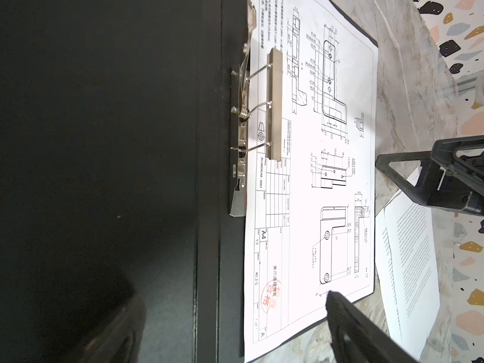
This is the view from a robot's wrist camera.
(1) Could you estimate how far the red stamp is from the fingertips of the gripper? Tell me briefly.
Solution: Distance is 7 centimetres.
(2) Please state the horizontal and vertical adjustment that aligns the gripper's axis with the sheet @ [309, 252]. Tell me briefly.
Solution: It's 7 centimetres to the right and 4 centimetres down.
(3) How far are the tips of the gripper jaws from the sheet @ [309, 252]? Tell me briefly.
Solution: Approximately 12 centimetres.
